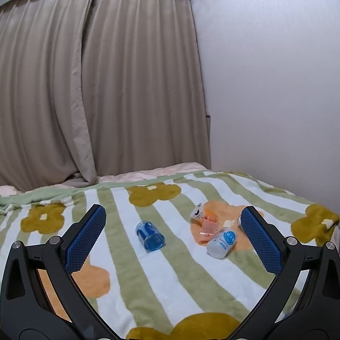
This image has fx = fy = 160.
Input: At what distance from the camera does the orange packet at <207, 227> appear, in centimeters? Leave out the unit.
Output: 45.8
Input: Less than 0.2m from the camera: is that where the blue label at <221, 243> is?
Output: Nope
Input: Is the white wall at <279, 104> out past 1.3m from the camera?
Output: Nope
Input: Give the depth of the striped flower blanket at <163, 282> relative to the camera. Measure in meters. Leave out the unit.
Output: 0.312
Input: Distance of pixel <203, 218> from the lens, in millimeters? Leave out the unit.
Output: 487
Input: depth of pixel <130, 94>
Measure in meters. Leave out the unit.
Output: 1.025
